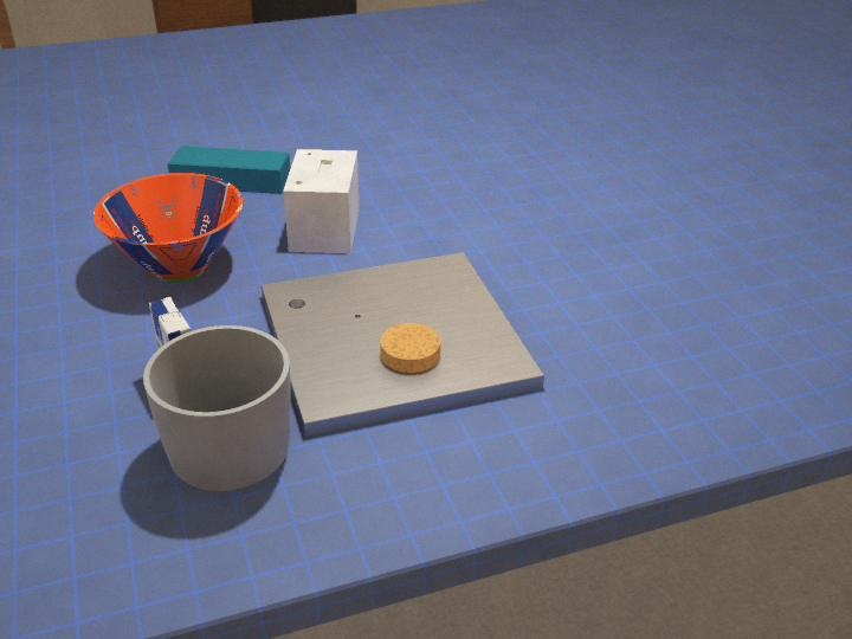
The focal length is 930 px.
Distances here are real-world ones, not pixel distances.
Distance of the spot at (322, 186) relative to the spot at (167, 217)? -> 142 millimeters
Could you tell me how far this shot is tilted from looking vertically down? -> 54°
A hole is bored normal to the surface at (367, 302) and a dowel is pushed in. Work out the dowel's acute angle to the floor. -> 90°
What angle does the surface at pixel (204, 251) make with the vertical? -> 32°
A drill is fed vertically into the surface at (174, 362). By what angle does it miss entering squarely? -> 87°
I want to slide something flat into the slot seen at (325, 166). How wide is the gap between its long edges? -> 10 millimeters
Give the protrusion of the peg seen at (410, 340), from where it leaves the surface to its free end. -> 12 millimeters
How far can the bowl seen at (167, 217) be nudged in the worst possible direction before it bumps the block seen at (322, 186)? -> 35 millimeters
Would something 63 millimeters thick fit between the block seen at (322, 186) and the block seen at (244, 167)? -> no
